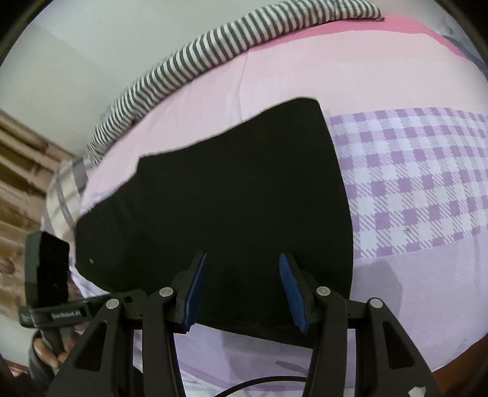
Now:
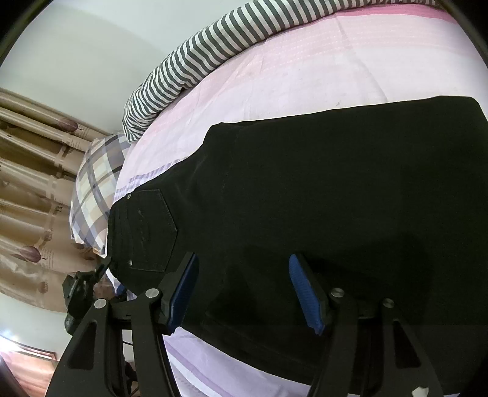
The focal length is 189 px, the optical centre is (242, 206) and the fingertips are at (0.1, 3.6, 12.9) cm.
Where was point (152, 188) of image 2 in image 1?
[106, 205]
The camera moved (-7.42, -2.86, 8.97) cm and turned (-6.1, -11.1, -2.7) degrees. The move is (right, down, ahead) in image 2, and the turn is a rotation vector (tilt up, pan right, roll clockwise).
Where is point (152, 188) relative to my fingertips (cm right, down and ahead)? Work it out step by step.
In image 1: (106, 205)
Lens distortion: too large to triangulate
Depth ~ 24.4 cm
Right of the camera ~ -12.8 cm
Down from the camera ~ -2.5 cm
Offset = (right, down, depth) - fingertips = (-12.8, -2.5, 24.4) - (0.1, 3.6, 12.9) = (-12.9, -6.1, 11.5) cm
Would closing now pinch that exact spot? no
